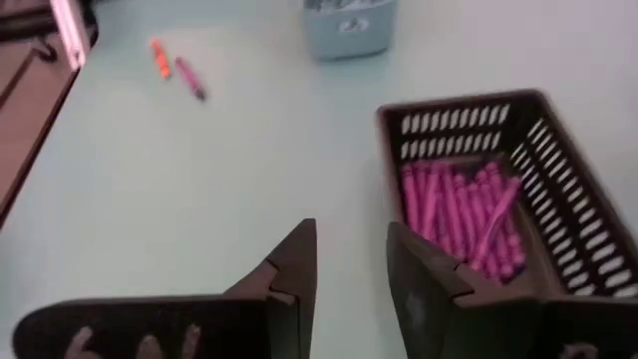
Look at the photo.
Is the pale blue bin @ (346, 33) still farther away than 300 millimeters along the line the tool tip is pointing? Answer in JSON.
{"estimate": false}
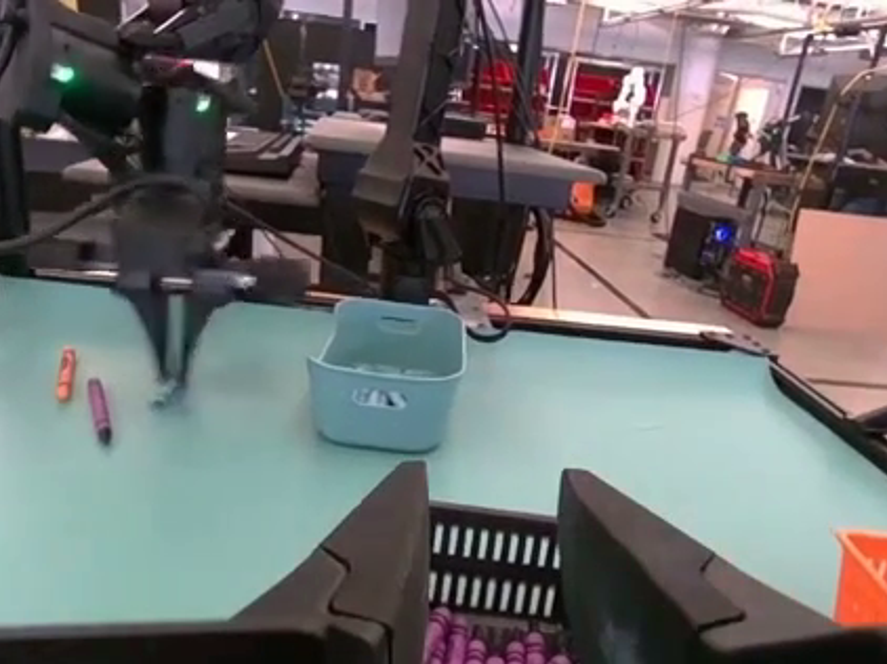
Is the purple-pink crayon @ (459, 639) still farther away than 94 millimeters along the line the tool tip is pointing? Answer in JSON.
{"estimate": true}
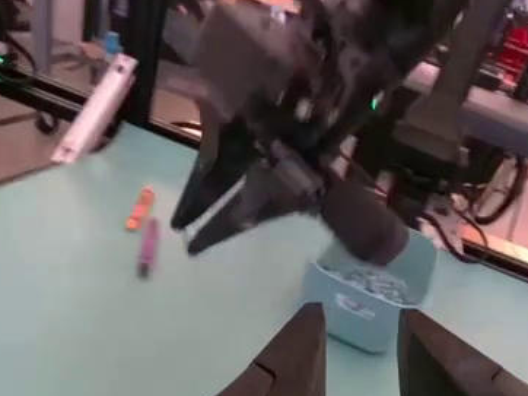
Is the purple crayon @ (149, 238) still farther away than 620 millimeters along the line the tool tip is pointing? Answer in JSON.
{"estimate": false}
